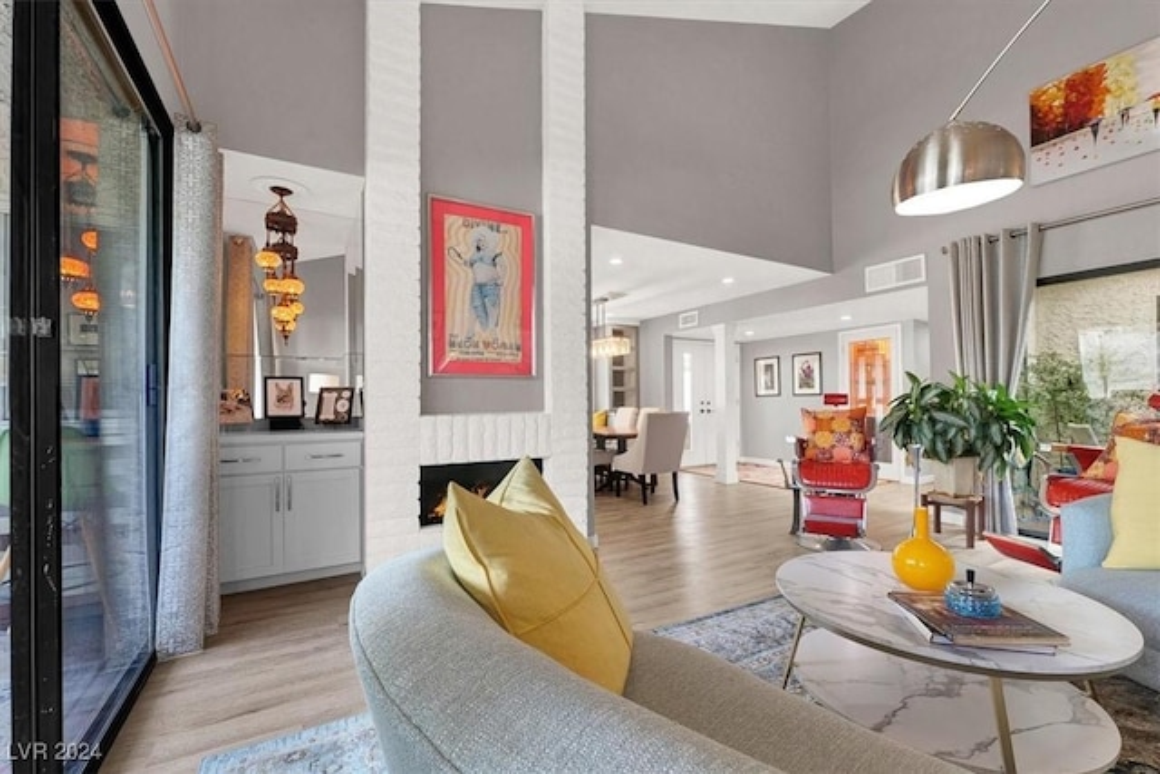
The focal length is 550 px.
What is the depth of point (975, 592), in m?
1.51
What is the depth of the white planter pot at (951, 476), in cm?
405.1
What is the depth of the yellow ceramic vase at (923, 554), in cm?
176.4
